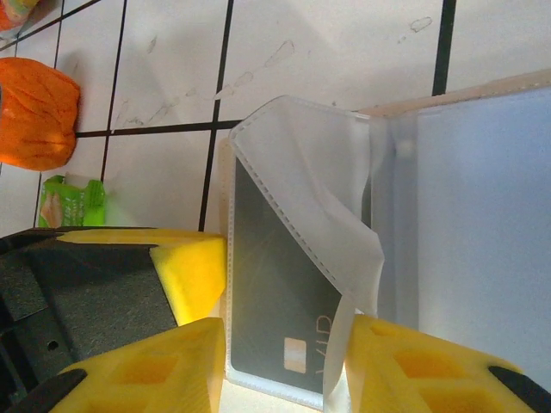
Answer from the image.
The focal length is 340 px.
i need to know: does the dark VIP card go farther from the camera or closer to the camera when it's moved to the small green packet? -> farther
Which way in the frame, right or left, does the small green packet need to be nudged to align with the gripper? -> right
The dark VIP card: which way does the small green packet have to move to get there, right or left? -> right
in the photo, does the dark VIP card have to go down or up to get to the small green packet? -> up
